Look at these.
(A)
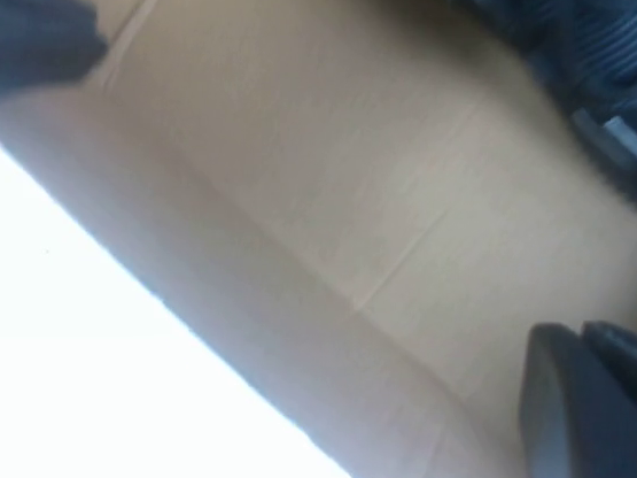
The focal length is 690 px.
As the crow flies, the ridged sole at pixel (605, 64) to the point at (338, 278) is 139 millimetres.
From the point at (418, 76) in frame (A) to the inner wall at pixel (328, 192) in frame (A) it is 62 millimetres.
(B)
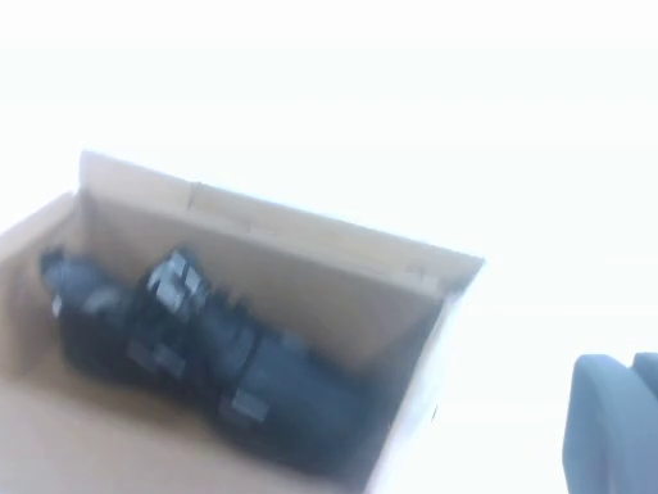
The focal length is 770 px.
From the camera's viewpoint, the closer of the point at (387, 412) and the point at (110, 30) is the point at (387, 412).
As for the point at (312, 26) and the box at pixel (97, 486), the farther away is the point at (312, 26).
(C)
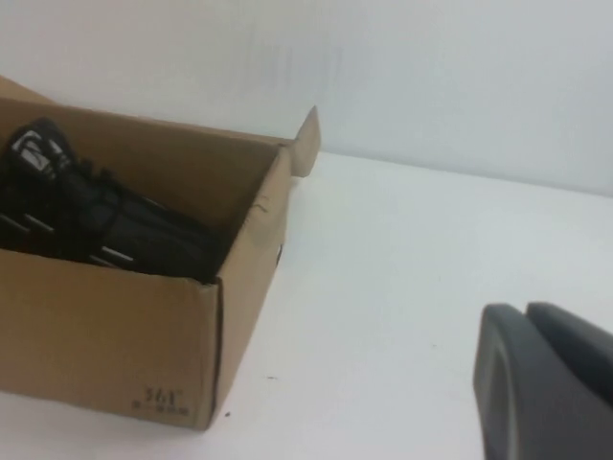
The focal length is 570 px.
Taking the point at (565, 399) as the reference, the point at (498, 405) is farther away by 28 millimetres.
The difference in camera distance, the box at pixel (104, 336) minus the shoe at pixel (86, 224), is -109 millimetres.
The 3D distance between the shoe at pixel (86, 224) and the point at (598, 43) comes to 644 millimetres.
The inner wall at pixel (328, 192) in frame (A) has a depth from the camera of 305 millimetres.
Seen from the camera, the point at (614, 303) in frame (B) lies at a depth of 797 millimetres.
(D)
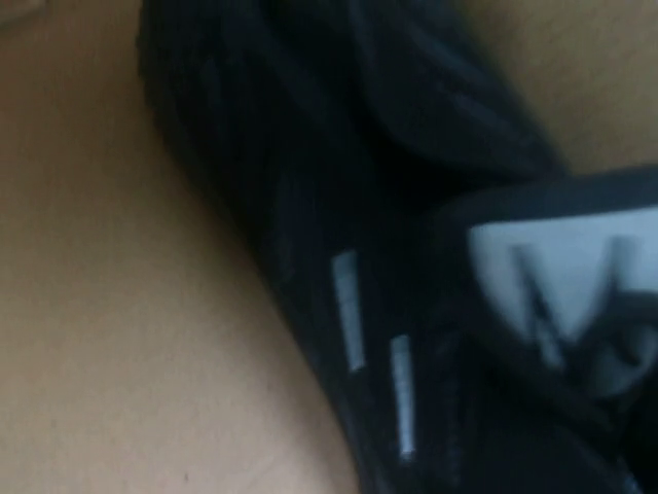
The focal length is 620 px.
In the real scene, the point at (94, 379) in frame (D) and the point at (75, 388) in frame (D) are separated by 5 millimetres, point to point.
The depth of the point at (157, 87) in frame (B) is 896 millimetres.
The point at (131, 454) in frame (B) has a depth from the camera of 427 millimetres.
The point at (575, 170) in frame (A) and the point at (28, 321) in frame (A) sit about 259 millimetres from each other.
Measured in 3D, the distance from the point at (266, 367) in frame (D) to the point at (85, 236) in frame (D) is 68 millimetres.
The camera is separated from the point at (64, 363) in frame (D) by 175 millimetres.
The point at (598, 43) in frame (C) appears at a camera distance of 722 millimetres.
